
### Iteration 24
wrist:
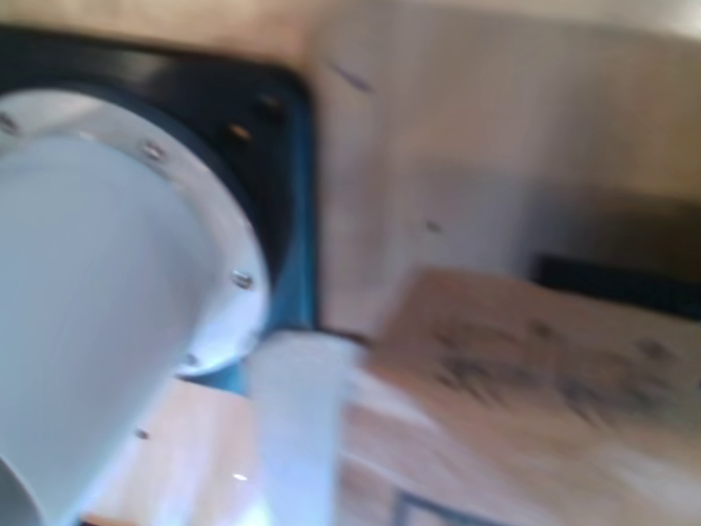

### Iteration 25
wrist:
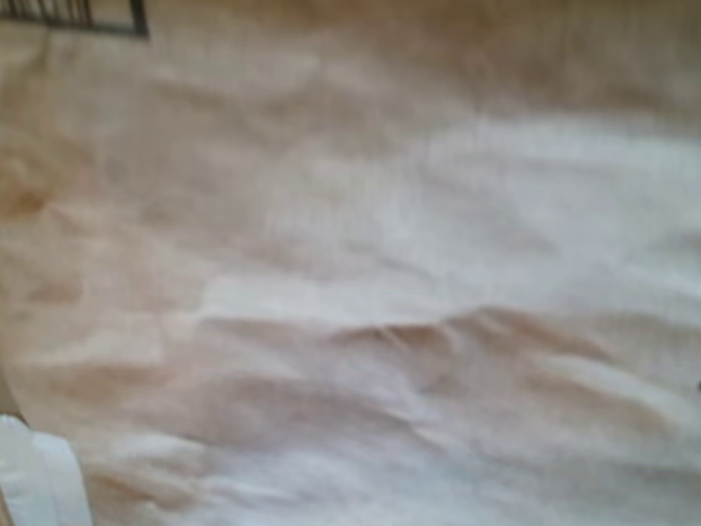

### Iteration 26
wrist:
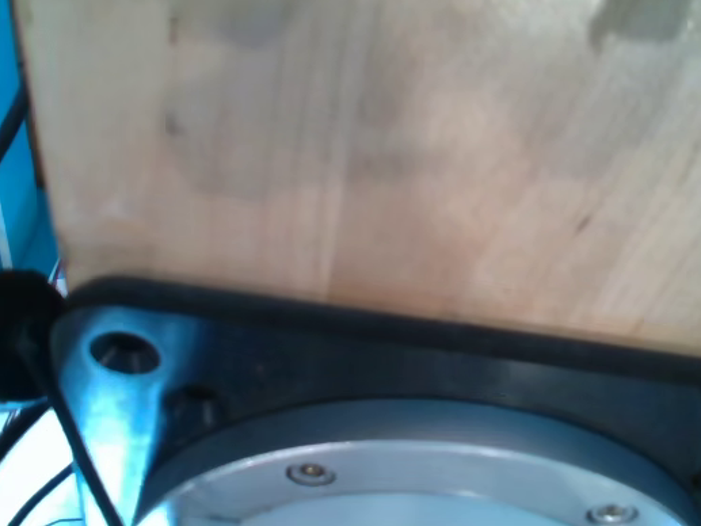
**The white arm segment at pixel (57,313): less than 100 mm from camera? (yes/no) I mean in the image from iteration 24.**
No

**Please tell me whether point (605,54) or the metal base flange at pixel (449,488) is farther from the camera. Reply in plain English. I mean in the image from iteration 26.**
The metal base flange at pixel (449,488), I'd say.

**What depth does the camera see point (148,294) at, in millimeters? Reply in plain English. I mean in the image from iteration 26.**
Around 133 mm.

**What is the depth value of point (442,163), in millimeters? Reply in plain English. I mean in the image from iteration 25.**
Roughly 195 mm.

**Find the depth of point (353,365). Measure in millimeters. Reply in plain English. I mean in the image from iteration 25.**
Looks like 257 mm.

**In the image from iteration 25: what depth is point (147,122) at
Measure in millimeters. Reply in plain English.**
Around 205 mm.

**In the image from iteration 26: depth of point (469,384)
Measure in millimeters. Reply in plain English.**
It's 137 mm away.

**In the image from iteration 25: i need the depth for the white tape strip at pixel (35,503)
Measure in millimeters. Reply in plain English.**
It's 368 mm away.

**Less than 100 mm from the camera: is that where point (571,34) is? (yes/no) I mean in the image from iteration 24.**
No

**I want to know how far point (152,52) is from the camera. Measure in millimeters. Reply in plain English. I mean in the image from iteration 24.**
It's about 248 mm away.

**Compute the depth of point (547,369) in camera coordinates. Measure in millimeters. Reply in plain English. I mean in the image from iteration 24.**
Point (547,369) sits about 184 mm away.

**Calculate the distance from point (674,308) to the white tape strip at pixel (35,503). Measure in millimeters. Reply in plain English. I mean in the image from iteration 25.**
roughly 288 mm

